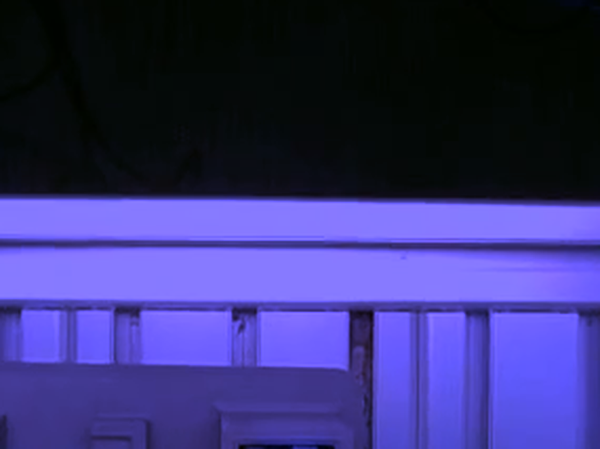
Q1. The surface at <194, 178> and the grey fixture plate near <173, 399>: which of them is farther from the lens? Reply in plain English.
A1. the surface at <194, 178>

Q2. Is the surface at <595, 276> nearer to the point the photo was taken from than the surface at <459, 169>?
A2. yes

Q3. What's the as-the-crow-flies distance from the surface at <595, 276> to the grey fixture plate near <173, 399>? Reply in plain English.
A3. I get 6.0 inches.

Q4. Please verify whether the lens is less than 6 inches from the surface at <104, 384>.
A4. no

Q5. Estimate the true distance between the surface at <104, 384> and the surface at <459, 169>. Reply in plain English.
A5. Best guess: 37.2 inches.

